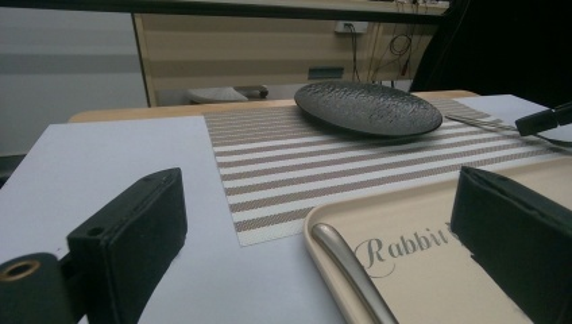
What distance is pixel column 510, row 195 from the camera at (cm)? 7.3 centimetres
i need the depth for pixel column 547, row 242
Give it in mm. 63 millimetres
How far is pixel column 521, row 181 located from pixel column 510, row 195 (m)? 0.305 metres
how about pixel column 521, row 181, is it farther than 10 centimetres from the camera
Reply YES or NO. YES
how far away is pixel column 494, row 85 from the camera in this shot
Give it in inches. 46.9 inches
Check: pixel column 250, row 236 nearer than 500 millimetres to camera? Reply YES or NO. YES
